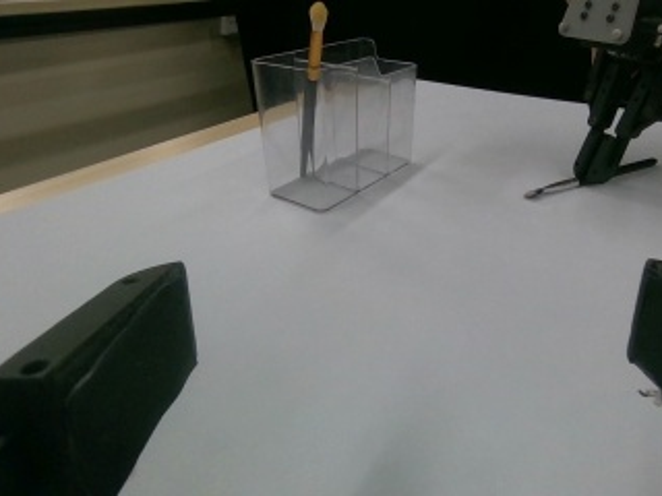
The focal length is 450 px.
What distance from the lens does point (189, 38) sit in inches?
63.46

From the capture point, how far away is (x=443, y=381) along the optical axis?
0.197 meters

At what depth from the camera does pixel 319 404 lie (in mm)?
190

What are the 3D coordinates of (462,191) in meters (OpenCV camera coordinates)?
(0.106, -0.046, 0.355)

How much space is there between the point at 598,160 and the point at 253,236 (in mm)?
277

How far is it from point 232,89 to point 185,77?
8.67 inches

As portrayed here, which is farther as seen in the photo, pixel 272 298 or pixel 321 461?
pixel 272 298

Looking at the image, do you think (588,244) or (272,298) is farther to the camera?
(588,244)

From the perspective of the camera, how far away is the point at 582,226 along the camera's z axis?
30.2 centimetres

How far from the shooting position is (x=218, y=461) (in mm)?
172

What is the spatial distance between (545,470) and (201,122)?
5.876 feet

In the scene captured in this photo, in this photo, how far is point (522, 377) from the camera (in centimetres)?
19.5

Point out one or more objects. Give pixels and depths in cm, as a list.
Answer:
- orange handle (315, 71): 28.3 cm

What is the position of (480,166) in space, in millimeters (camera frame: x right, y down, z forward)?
(136, -74, 396)

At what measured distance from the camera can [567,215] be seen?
314mm

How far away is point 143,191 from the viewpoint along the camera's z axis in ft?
1.233

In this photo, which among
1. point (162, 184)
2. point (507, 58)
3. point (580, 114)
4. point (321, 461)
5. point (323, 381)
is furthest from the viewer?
point (507, 58)

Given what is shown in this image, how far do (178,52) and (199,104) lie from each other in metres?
0.194
